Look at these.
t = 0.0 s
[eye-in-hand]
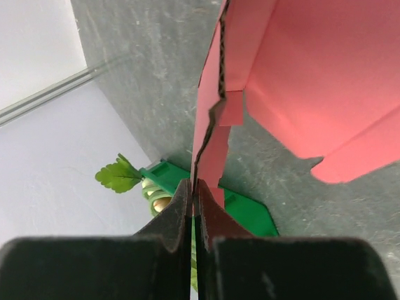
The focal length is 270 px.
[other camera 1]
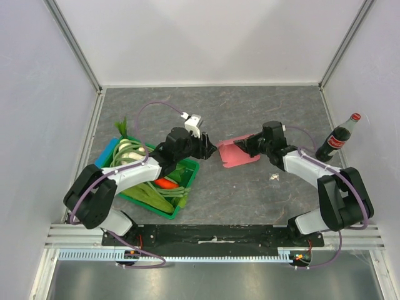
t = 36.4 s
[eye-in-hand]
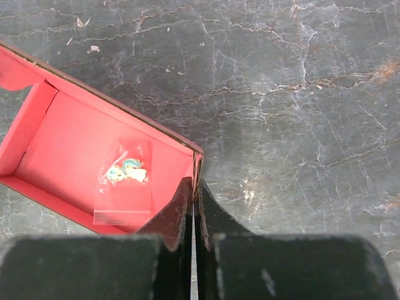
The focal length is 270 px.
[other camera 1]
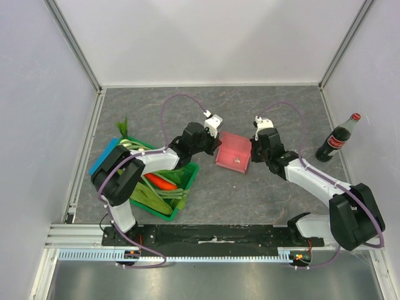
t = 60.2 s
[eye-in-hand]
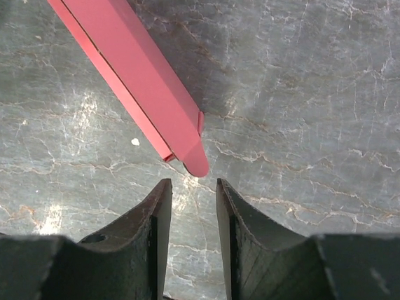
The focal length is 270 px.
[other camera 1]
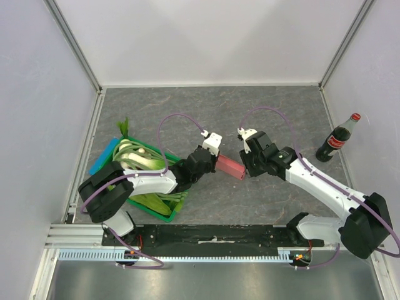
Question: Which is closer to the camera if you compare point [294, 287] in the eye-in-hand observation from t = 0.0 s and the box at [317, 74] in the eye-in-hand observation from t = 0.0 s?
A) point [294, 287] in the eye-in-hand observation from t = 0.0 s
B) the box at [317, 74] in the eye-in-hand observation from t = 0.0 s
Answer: A

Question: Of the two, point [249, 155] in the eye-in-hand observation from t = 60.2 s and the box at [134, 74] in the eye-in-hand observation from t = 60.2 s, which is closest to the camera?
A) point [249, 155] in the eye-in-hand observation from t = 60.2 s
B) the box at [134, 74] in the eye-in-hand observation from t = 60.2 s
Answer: B

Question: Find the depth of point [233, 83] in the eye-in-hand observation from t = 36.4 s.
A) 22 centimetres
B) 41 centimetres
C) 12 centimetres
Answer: A

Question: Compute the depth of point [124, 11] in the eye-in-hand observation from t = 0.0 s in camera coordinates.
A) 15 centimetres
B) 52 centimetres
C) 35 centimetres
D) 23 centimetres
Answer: C

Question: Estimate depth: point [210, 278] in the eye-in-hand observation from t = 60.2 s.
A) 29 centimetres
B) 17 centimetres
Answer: A

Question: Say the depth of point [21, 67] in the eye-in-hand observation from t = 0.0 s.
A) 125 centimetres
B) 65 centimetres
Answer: B

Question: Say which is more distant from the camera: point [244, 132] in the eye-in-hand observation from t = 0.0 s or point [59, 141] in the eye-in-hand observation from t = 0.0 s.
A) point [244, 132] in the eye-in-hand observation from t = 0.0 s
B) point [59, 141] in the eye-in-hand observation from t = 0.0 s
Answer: B

